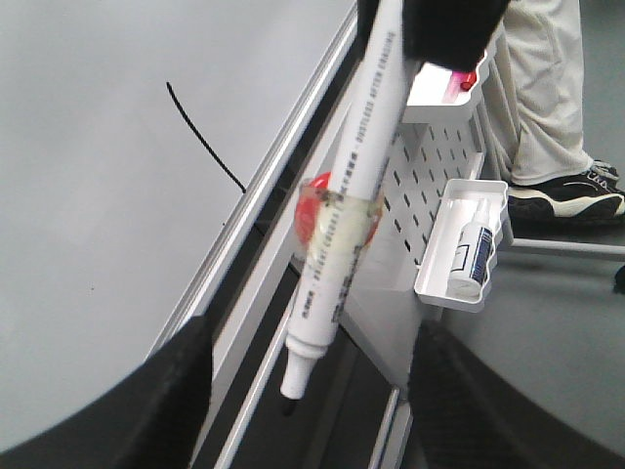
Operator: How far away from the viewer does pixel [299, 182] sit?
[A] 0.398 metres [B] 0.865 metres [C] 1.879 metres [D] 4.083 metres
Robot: [A] 0.398 metres
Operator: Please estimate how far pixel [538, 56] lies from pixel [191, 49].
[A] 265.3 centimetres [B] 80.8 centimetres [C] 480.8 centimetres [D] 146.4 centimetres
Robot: [B] 80.8 centimetres
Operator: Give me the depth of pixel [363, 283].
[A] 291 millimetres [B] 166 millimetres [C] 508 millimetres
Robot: [C] 508 millimetres
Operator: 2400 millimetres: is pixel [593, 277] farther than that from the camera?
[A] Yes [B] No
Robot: [B] No
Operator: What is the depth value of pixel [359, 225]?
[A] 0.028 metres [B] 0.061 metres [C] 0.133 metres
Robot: [C] 0.133 metres
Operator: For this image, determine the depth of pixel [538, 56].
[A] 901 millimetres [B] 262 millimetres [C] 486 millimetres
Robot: [A] 901 millimetres
